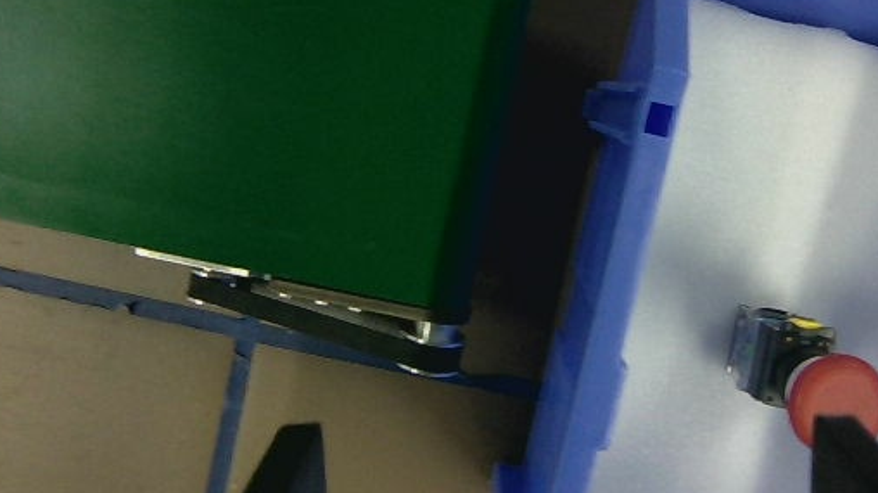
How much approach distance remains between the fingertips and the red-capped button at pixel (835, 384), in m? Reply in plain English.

Along where the gripper points, the separation between its tips and the red-capped button at pixel (835, 384) is 0.138m.

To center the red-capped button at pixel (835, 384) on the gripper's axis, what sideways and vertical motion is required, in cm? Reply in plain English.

To center the red-capped button at pixel (835, 384) on the tool axis, the gripper moves 11.3cm to the right and 4.7cm down.

